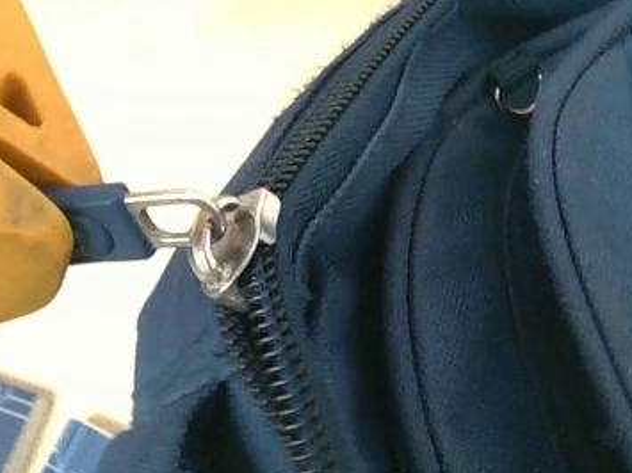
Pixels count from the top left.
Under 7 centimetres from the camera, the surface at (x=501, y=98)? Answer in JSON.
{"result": false}

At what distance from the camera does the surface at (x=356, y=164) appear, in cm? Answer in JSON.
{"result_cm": 11}

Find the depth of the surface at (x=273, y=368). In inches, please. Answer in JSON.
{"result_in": 3}

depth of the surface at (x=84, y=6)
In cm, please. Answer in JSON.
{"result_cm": 36}

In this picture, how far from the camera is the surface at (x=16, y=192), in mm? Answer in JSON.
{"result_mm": 77}

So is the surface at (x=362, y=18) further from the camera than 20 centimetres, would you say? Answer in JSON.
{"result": true}

